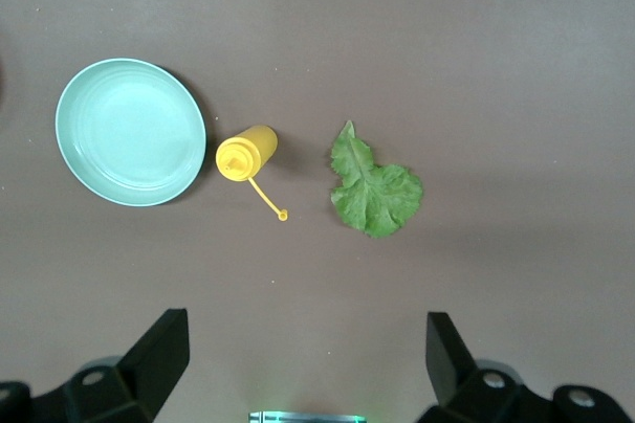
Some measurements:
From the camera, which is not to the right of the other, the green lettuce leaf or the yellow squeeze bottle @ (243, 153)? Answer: the yellow squeeze bottle
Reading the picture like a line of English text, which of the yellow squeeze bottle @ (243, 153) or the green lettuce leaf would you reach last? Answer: the green lettuce leaf
